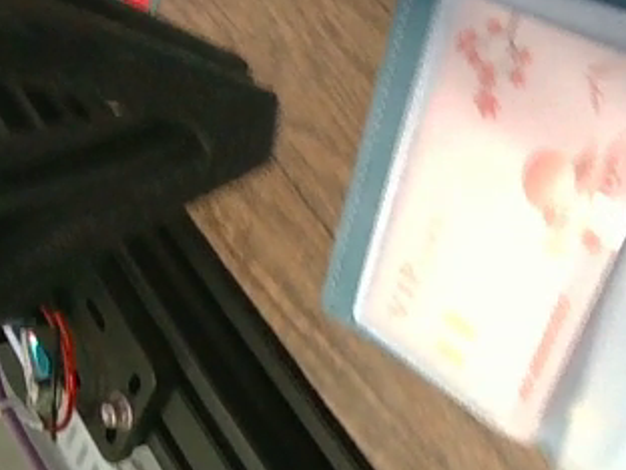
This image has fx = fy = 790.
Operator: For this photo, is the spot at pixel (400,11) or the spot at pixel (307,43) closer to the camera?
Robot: the spot at pixel (400,11)
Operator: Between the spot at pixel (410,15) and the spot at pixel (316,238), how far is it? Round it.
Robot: 0.08 m
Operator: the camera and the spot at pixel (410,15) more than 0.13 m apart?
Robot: yes
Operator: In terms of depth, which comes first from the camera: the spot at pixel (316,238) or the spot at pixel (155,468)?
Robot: the spot at pixel (316,238)
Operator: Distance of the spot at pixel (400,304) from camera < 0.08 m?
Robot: no
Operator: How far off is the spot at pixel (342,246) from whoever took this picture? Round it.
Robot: 0.21 m
